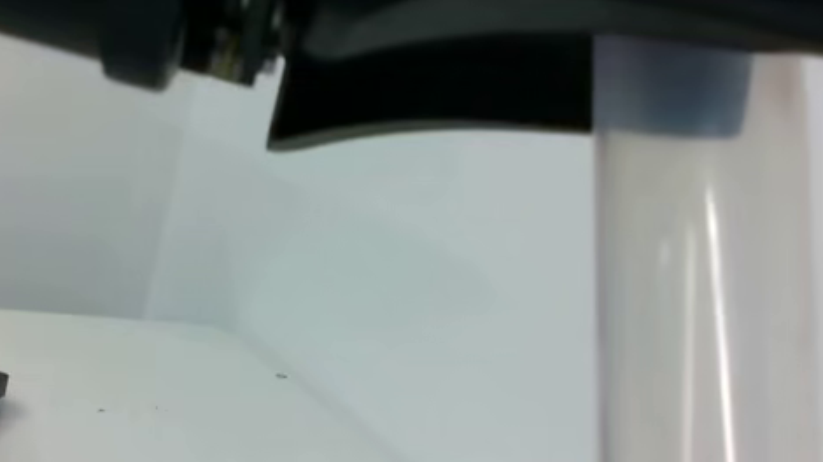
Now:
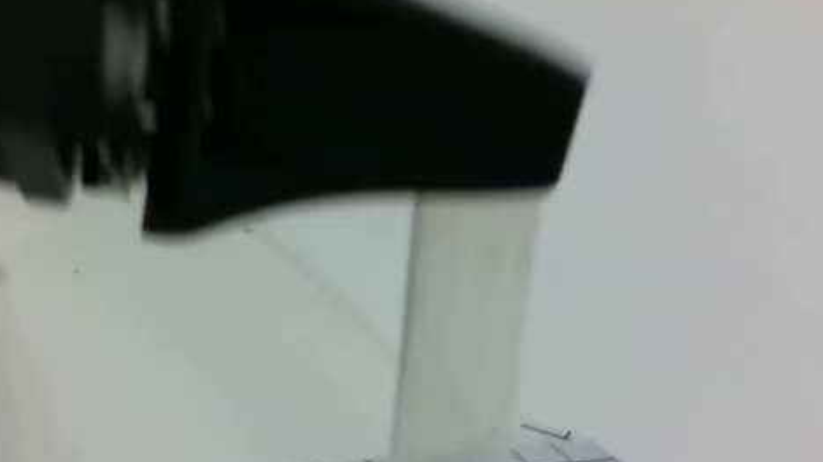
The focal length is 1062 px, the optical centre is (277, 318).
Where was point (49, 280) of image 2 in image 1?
[73, 418]
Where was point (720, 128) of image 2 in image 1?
[822, 229]
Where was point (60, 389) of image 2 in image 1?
out of view
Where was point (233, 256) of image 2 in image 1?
[269, 400]
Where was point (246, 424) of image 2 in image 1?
out of view
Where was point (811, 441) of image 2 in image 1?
out of view
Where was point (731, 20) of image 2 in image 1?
out of view
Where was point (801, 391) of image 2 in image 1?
out of view
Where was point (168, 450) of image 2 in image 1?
out of view
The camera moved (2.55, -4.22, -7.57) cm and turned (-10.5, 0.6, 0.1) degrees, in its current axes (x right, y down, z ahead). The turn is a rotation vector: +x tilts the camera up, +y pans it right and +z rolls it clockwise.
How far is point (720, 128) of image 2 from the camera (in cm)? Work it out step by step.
Same point in image 1: (822, 229)
Lens distortion: small
Without the rotation = (822, 229) rotated by (10.5, -0.6, -0.1) degrees = (825, 28)
Shift in x = 825 − 720 = 105 px
Pixels from centre = 825 − 277 = 548 px
Depth = (focal length × move right − pixels from centre × move ahead) / shift = (1062 × 2.55 − 548 × (-7.57)) / 105 = (2708.1 − (-4148.36)) / 105 = 6856.46 / 105 = 65.3 cm
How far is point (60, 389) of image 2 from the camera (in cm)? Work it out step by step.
Same point in image 1: out of view, so can't triangulate
Depth by eye ≈ 74.7 cm
